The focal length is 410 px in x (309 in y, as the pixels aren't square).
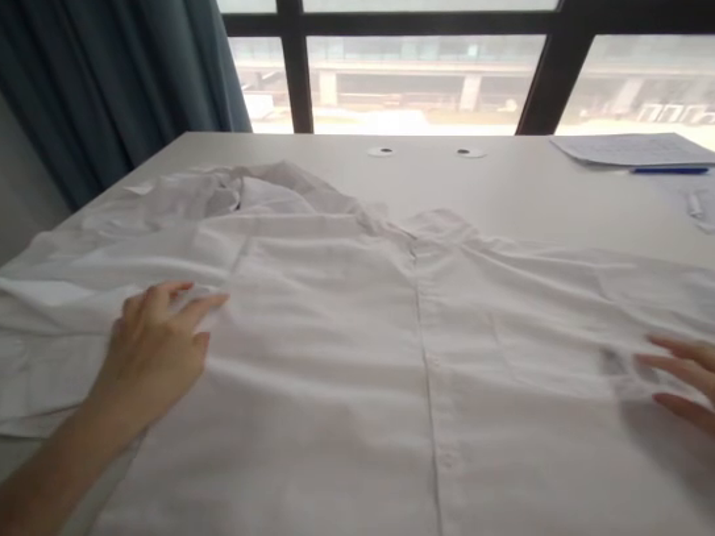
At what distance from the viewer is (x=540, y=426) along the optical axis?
354 millimetres

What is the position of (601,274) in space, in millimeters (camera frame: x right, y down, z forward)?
(303, 9, 520)

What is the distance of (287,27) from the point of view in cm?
114.9

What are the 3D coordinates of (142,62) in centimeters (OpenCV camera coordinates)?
(-59.9, -76.3, 110.6)

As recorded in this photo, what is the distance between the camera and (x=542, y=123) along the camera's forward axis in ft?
4.425

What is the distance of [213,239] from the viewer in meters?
0.489

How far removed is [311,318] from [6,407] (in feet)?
0.884

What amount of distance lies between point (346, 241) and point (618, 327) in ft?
1.085

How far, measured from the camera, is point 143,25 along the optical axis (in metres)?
1.034

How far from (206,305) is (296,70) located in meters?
1.245

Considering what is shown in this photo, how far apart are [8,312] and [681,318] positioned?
2.254 ft

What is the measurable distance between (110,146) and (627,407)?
1484mm

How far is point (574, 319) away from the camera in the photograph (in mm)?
464

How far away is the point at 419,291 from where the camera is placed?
0.488 m

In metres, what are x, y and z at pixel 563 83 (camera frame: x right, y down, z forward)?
(0.625, -0.751, 1.241)

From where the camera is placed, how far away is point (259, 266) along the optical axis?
18.27 inches

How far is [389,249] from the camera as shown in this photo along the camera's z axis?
0.532 meters
